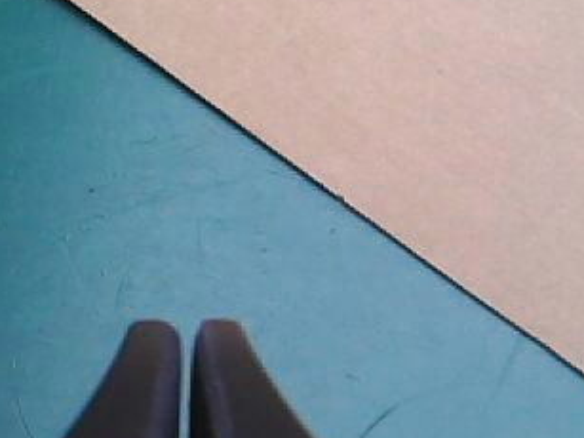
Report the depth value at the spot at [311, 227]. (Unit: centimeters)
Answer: ~25.5 centimeters.
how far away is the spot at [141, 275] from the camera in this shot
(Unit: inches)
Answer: ~9.7 inches.
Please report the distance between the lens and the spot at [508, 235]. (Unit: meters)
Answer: ~0.260 meters.
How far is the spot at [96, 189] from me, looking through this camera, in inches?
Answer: ~10.0 inches.
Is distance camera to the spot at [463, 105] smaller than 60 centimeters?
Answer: Yep.
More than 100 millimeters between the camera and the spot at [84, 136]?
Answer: Yep.
